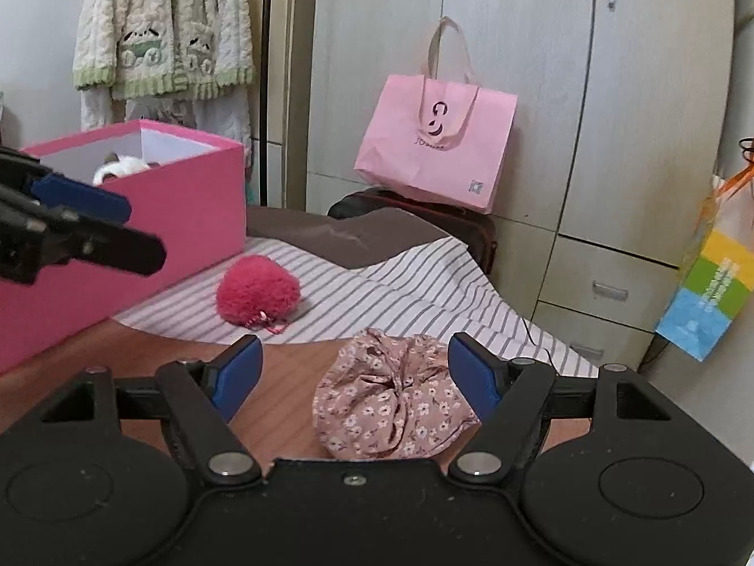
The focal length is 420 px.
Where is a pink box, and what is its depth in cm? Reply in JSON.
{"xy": [189, 201], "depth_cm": 33.2}
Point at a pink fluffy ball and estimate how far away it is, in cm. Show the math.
Location: (255, 285)
Endpoints: (226, 273), (286, 317)
Apparent span = sqrt((286 - 226)^2 + (317 - 273)^2) = 74 px
Actual span ≈ 5.6 cm
Depth = focal length * actual span / apparent span = 420 * 5.6 / 74 = 31.8 cm
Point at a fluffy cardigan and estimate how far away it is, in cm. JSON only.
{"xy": [164, 23], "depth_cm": 95.1}
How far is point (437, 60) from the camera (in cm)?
89.6
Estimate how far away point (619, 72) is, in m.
0.71
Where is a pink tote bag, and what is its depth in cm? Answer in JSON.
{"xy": [433, 143], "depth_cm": 85.4}
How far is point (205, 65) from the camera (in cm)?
111.3
